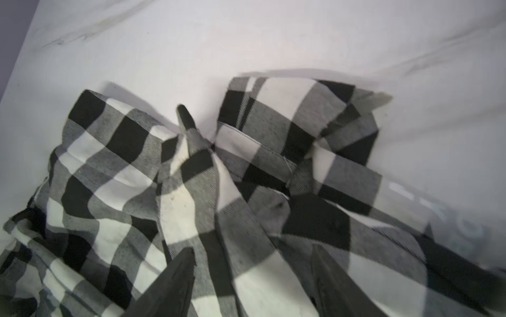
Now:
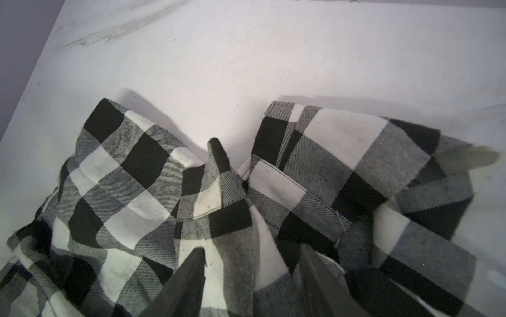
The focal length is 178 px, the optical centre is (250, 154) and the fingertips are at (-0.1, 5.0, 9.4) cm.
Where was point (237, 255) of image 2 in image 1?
[203, 192]
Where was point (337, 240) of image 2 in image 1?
[287, 181]
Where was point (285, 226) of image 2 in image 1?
[247, 176]
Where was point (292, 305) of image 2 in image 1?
[242, 216]
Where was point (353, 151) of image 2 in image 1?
[290, 106]
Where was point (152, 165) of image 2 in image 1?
[134, 143]
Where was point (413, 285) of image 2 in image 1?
[338, 200]
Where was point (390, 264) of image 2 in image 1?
[323, 190]
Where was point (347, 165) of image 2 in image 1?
[287, 118]
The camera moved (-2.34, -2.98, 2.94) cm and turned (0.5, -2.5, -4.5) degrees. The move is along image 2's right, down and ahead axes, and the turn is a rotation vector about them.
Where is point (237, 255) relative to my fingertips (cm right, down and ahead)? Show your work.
In image 1: (203, 192)
Lens distortion: small
Corrected for the turn = (203, 192) rotated by (-0.5, 2.5, 4.5) degrees = (208, 190)
Disparity in y = 190 − 255 = -65 px
Pixels from centre = 190 − 154 = 36 px
Depth = (focal length × move down − pixels from centre × move ahead) / disparity = (178 × (-2.98) − 36 × 2.94) / (-65) = (-530.44 − 105.84) / (-65) = -636.28 / (-65) = 9.8 cm
Right of the camera ≈ -0.7 cm
Down from the camera ≈ 5.2 cm
Offset = (right, down, depth) − fingertips = (-0.7, 5.2, 9.8) − (-0.1, 5.0, 9.4) = (-0.6, 0.2, 0.4) cm
Would closing now pinch that exact spot? yes
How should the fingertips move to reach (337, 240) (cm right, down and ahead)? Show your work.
In image 1: (287, 181)
Lens distortion: small
Corrected for the turn = (287, 181) rotated by (-0.5, 2.5, 4.5) degrees = (293, 186)
Disparity in y = 186 − 240 = -54 px
Pixels from centre = 186 − 154 = 32 px
Depth = (focal length × move down − pixels from centre × move ahead) / disparity = (178 × (-2.98) − 32 × 2.94) / (-54) = (-530.44 − 94.08) / (-54) = -624.52 / (-54) = 11.6 cm
Right of the camera ≈ 5.7 cm
Down from the camera ≈ 5.3 cm
Offset = (right, down, depth) − fingertips = (5.7, 5.3, 11.6) − (-0.1, 5.0, 9.4) = (5.8, 0.3, 2.2) cm
Would closing now pinch that exact spot? no
